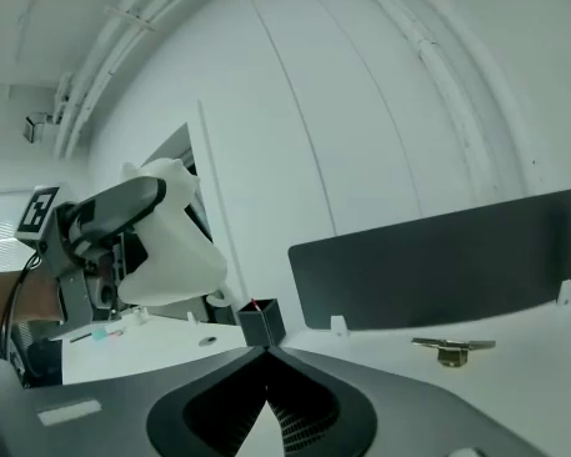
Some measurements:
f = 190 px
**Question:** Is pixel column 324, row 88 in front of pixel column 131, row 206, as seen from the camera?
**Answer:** No.

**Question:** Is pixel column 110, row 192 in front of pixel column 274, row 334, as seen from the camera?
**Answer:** Yes.

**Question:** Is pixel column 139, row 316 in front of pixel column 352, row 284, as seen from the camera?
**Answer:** No.

